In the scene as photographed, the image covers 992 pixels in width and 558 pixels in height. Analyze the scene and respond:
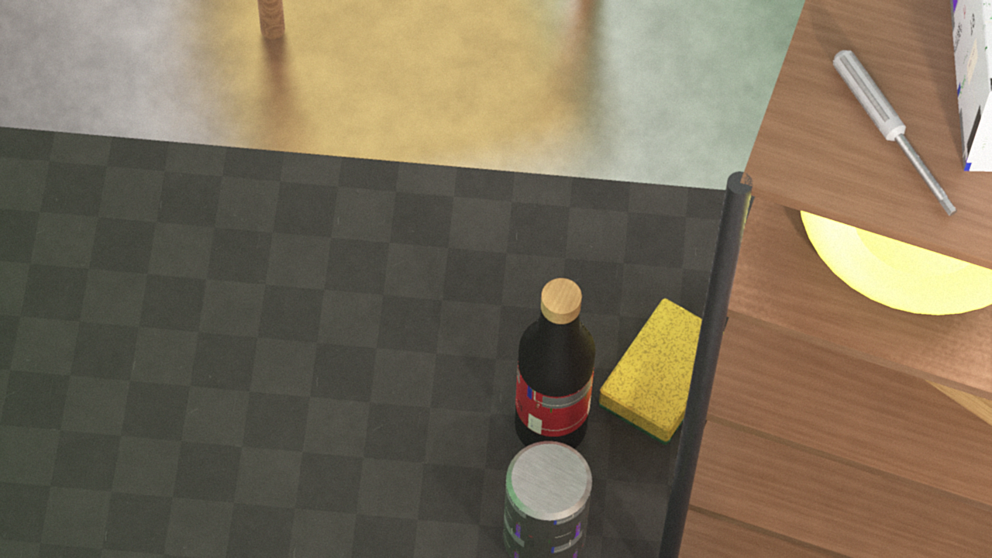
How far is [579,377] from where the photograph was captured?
7.205 ft

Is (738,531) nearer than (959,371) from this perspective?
No

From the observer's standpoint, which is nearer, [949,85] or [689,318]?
[949,85]

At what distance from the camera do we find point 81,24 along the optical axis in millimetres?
3221

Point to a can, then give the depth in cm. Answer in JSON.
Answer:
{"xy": [546, 502], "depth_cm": 216.6}

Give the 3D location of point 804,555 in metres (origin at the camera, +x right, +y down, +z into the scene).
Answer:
(0.247, 0.221, 2.269)

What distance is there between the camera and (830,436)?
6.437ft

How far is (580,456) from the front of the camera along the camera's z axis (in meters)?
2.187

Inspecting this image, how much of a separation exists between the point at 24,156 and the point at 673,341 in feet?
1.914

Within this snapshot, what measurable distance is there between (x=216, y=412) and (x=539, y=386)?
0.959 ft

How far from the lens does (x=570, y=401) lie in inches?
87.63

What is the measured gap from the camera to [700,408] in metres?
1.948

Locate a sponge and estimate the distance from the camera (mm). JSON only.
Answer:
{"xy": [655, 373], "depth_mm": 2319}

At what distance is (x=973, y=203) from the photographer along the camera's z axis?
1.677 meters

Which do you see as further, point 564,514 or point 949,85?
point 564,514

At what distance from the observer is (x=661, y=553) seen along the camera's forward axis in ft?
7.214

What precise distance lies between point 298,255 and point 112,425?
216mm

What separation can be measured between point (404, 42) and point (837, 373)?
52.09 inches

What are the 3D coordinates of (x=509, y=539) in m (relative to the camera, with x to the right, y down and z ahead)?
(0.011, 0.206, 2.243)
